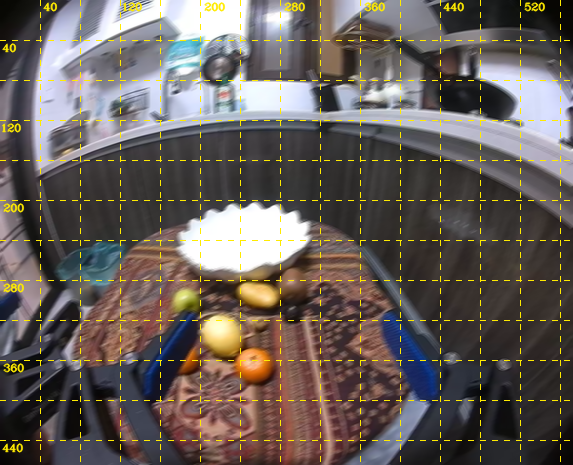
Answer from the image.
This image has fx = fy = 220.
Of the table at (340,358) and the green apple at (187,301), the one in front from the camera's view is the table.
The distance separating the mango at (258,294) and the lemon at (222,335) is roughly 4.2 in.
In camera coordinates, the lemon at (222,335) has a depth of 10.3 in.
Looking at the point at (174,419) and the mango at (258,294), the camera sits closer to the point at (174,419).
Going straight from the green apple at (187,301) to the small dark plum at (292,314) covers 6.7 in.
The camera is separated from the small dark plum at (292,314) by 13.1 in.
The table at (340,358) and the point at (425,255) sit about 10.1 in from each other.
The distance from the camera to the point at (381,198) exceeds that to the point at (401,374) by 10.9 in.
